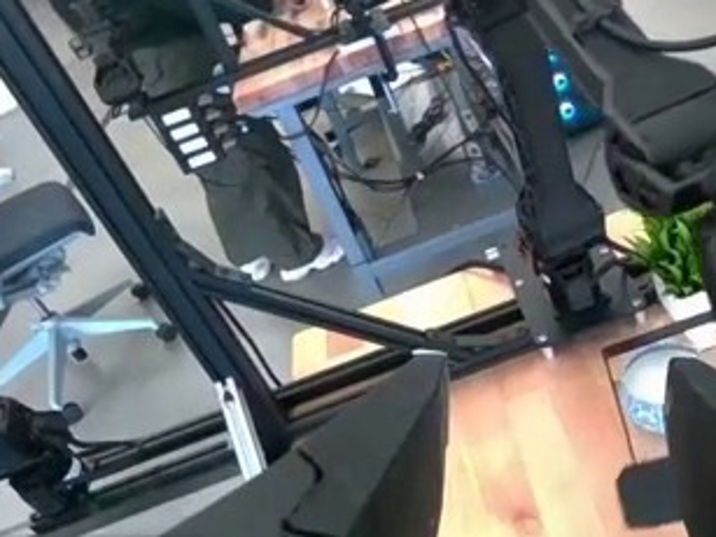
Question: How far would I have to move to get from the surface at [57, 225] to the surface at [698, 129] in a straight line?
Answer: Approximately 2.54 metres.

Question: how far the surface at [192, 64] from the surface at [346, 19]
Answer: Straight line: 0.43 metres.

Question: Tell me how far into the scene the surface at [192, 64] sits, measured from the camera.
Answer: I'd say 2.10 metres.

Question: Where along the depth axis is the surface at [166, 22], counting from the camera?
Answer: Maybe 2.07 metres.

Question: Any idea how far the surface at [166, 22] is from the surface at [353, 134]?
Answer: I get 1.21 metres.

